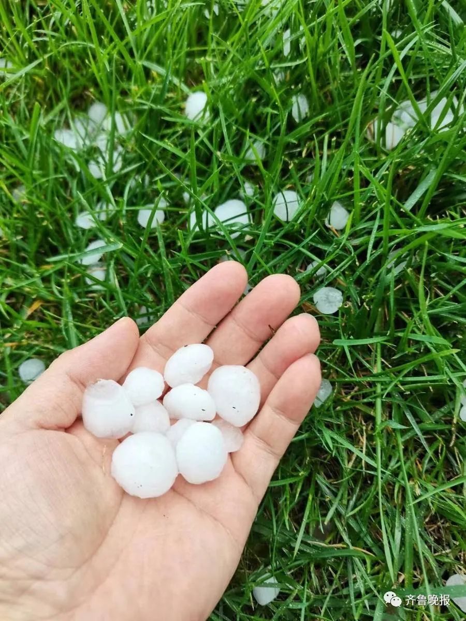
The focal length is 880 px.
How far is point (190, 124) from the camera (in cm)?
43.9
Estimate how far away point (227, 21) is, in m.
0.454
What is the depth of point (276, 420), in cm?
39.3
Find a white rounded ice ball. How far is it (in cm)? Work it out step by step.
Pixel: (145, 465)
Edge pixels: (130, 435), (160, 496)
Size in pixels = sqrt((160 - 130)^2 + (496 - 435)^2) = 68 px
Physical size ≈ 2.9 cm
Distance from the camera = focal length * physical size / size in pixels = 880 * 2.9 / 68 = 37.5 cm
